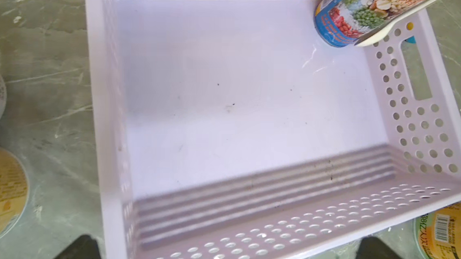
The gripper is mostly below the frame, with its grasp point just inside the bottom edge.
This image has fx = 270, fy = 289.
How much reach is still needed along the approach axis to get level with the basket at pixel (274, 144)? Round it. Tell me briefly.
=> Around 18 centimeters forward.
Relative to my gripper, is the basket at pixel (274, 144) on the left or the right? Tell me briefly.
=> From what I can see, right.
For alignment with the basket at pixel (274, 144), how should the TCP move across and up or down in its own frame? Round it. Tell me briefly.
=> Move the gripper 6 centimeters right and 9 centimeters down.
